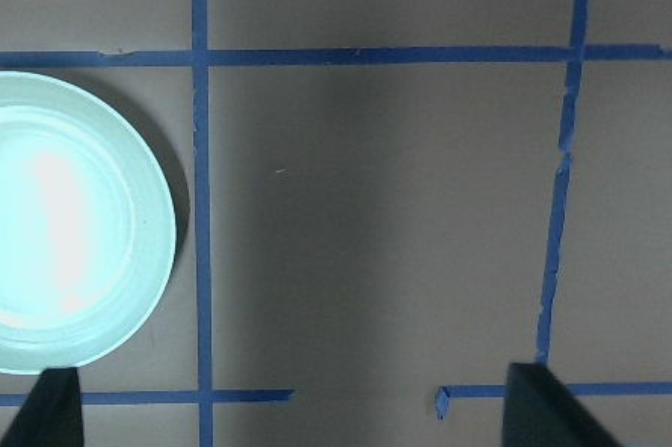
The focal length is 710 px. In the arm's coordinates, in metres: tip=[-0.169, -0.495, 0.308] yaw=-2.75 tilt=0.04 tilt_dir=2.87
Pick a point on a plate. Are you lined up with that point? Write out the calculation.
Plate: pixel (18, 212)
Spot straight below the gripper: (253, 162)
Offset right in the image ~ -0.155 m
Offset up in the image ~ -0.029 m
Image right, in the arm's axes = (cos(yaw), sin(yaw)) = (cos(-2.75), sin(-2.75)) = (-0.924, -0.382)
Image up, in the arm's axes = (-sin(yaw), cos(yaw)) = (0.382, -0.924)
Move = offset right * image right + offset up * image up = -0.155 * (-0.924, -0.382) + (-0.029) * (0.382, -0.924) = (0.132, 0.086) m
Goal = tip + move = (-0.169, -0.495) + (0.132, 0.086) = (-0.037, -0.409) m
Length of the move = sqrt(0.132**2 + 0.086**2) = 0.158 m
Lined up (within 0.02 m)? 0.158 >= 0.02, so no
